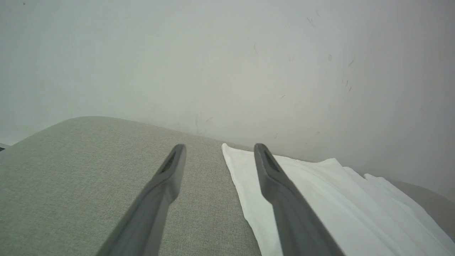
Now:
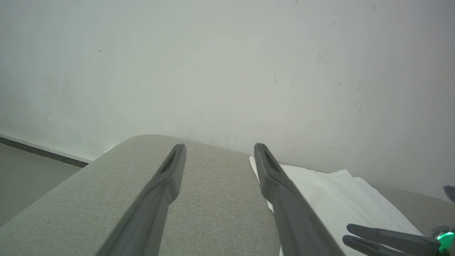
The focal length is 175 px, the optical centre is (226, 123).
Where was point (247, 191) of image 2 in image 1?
[215, 192]
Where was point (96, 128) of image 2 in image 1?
[30, 110]
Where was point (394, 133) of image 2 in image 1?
[382, 117]
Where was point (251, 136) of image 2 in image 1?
[225, 118]
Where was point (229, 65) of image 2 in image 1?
[197, 27]
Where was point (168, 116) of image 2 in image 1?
[122, 94]
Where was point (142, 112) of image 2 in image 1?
[87, 88]
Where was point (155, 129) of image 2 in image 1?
[106, 110]
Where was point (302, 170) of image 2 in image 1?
[286, 159]
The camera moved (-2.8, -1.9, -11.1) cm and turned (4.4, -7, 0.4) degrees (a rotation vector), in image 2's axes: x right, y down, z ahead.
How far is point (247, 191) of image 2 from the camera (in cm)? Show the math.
Match in image 1: (215, 192)
Lens distortion: small
Corrected for the turn = (215, 192) rotated by (-4.4, 7, -0.4) degrees = (237, 208)
Disparity in y = 208 - 191 = 17 px
Pixels from centre = 208 - 123 = 85 px
Depth = (focal length · move down - pixels from centre · move ahead) / disparity = (175 · (-1.9) - 85 · (-11.1)) / 17 = (-332.5 - (-943.5)) / 17 = 611 / 17 = 35.9 cm
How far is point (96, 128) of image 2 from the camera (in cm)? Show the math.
Match in image 1: (30, 110)
Lens distortion: too large to triangulate
Depth by eye ≈ 76.2 cm
